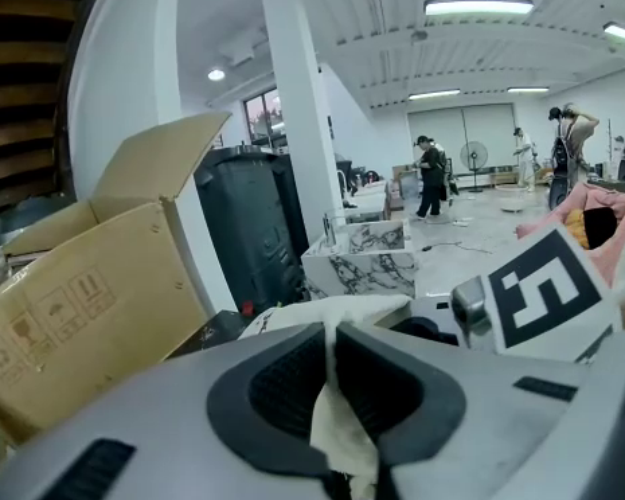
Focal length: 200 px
Prompt: How far off is the dark bin at pixel [252, 222] from whoever took this picture? Measure in feet. Leave out the unit.
Response: 3.1

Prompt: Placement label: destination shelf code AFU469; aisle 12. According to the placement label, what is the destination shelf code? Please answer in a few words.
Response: Shelf code AFU469

Prompt: Depth reading at the spot at pixel [356, 50]? Measure in feet. Leave out the unit.
Response: 6.6

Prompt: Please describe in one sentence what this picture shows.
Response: The picture shows a wide-angle view from a gripper in a bright, white-walled workspace, with an open cardboard box, dark bins, a marble-patterned basin, a black-and-white square marker and several people in the background.

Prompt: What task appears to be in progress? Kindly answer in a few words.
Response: Handling a pale cloth

Prompt: How far is the spot at pixel [164, 331] from me, looking through this camera? Measure in feet. Leave out the unit.
Response: 1.1

Prompt: In terms of distance to the camera, which is greater: the spot at pixel [331, 77] or the spot at pixel [277, 250]?
Response: spot at pixel [331, 77]

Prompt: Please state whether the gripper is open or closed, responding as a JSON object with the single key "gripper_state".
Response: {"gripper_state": "closed"}

